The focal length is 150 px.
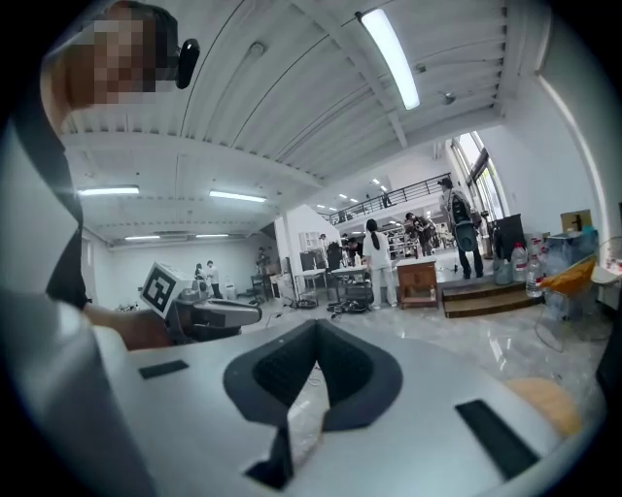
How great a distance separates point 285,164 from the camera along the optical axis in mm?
2437

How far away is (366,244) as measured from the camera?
2.475m

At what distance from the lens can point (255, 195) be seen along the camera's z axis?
278.6 centimetres

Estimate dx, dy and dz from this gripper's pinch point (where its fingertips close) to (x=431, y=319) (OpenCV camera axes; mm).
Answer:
(1534, 934, 1417)

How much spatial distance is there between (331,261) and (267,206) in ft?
8.223

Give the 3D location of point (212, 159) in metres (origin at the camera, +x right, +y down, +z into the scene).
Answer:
(-1.614, -1.343, 1.785)

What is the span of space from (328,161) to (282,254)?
125.54 inches

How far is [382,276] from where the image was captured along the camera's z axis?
2.474 metres

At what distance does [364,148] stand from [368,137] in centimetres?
27.4

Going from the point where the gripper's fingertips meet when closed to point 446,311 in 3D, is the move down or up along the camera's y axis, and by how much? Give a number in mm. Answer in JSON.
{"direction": "down", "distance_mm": 814}

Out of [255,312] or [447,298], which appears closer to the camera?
[255,312]

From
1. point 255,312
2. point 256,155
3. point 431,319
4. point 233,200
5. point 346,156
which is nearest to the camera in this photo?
point 255,312

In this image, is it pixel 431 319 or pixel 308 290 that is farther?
pixel 308 290

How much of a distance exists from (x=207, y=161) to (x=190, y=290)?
260.5 centimetres

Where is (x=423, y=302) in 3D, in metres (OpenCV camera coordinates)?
(1.678, 0.888, 1.907)

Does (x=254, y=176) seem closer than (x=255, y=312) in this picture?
No

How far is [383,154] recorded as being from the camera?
2.284 m

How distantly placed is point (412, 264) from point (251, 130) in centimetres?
294.9

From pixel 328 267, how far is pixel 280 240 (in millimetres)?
1872

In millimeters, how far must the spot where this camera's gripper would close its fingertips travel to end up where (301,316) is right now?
2909

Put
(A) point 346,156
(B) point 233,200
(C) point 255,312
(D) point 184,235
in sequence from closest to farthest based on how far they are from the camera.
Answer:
1. (C) point 255,312
2. (A) point 346,156
3. (B) point 233,200
4. (D) point 184,235

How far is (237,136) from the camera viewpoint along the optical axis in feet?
5.059

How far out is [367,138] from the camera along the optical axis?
2.037 m

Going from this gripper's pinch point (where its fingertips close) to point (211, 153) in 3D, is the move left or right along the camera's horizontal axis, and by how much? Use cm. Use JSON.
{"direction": "left", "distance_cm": 144.4}

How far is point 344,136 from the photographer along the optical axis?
195.5 centimetres

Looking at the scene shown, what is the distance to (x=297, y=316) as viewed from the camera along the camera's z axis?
2.708 m

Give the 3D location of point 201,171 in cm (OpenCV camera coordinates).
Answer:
(-195.4, -127.6, 194.6)
